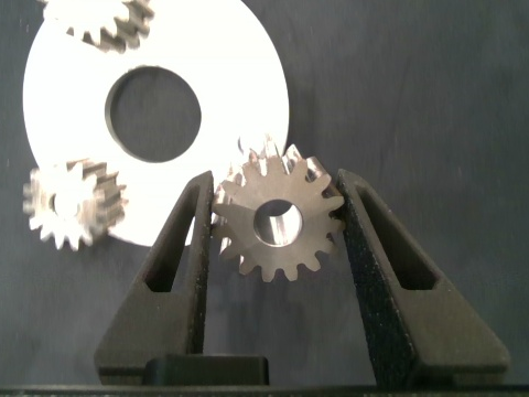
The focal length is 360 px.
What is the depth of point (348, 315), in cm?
20.7
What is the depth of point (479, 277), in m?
0.194
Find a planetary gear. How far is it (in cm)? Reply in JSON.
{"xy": [107, 22], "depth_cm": 14.7}
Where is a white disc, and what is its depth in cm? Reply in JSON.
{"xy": [207, 43], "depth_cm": 17.0}
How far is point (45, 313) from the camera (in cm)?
22.2
